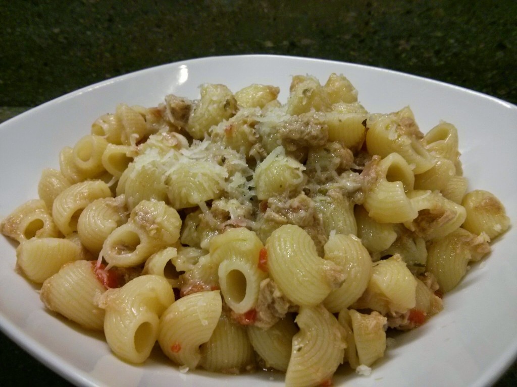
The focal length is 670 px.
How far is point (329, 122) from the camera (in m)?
0.23
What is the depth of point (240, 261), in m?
0.20
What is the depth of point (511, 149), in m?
0.25
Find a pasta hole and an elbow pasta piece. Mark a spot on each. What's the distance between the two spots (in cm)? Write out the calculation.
Pasta hole: at (236, 285), depth ≈ 20.9 cm
Elbow pasta piece: at (135, 316), depth ≈ 19.7 cm
Offset in the image plane ≈ 3.0 cm
Depth offset = 20.9 - 19.7 = 1.2 cm
Distance = √(offset in the image plane² + depth offset²) = √(3.0² + 1.2²) = 3.2 cm
